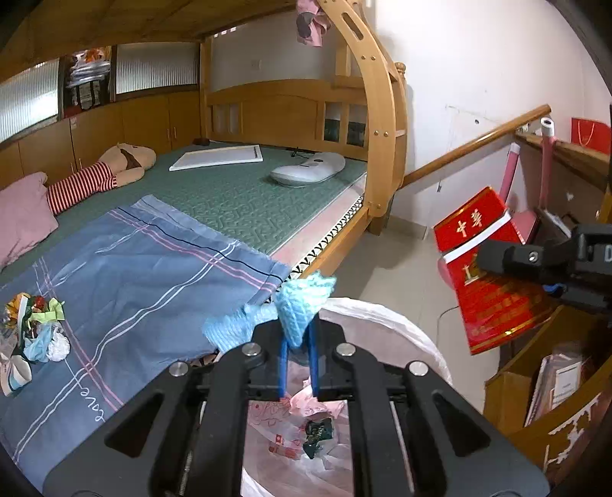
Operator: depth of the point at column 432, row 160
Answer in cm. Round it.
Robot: 103
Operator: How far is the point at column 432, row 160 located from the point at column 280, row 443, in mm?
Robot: 1307
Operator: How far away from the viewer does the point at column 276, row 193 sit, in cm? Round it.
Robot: 77
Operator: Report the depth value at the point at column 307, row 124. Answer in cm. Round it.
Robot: 122
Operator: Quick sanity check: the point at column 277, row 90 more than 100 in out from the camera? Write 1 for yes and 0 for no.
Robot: 0
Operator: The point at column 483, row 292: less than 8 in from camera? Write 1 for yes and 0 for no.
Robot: 1
